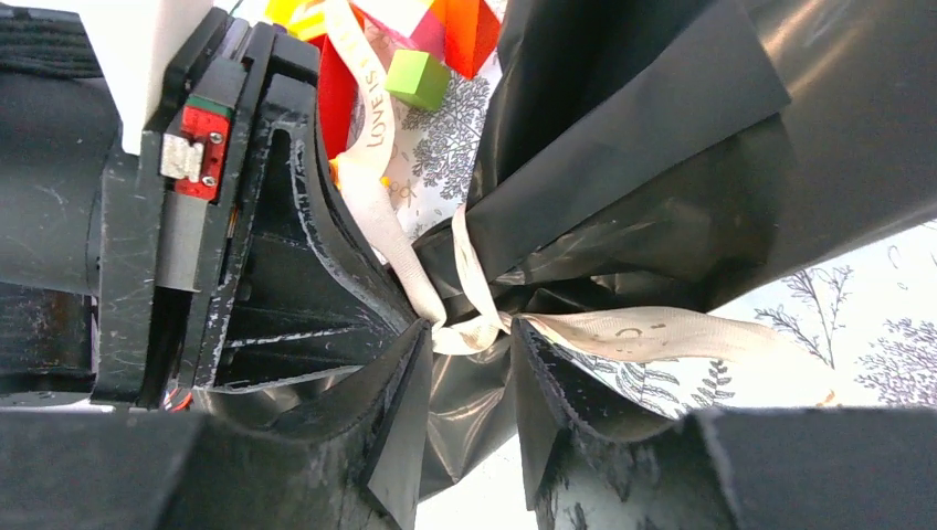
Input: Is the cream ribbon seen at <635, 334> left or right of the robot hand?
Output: right
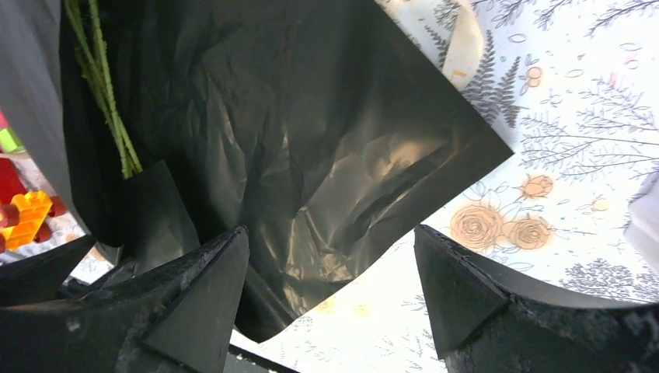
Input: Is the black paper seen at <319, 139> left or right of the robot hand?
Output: left
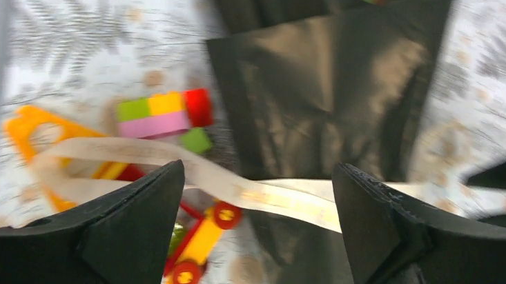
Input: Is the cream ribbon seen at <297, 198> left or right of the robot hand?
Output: right
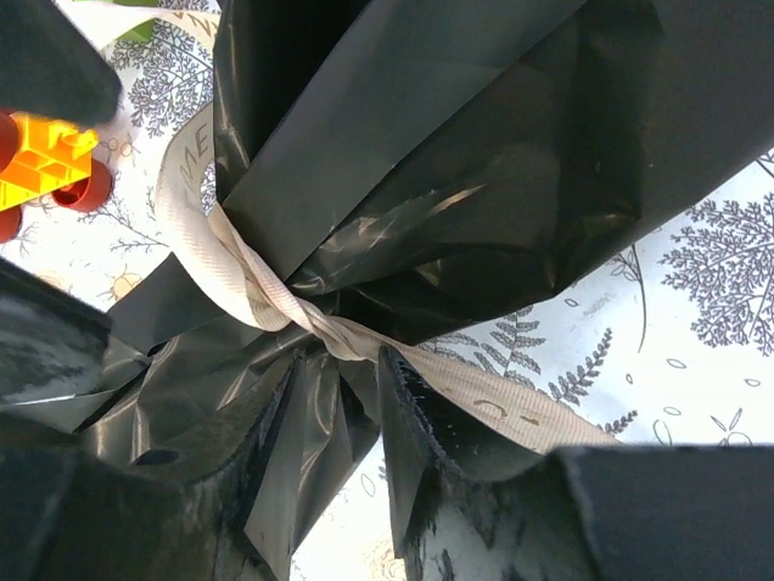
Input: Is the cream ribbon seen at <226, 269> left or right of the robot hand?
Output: left
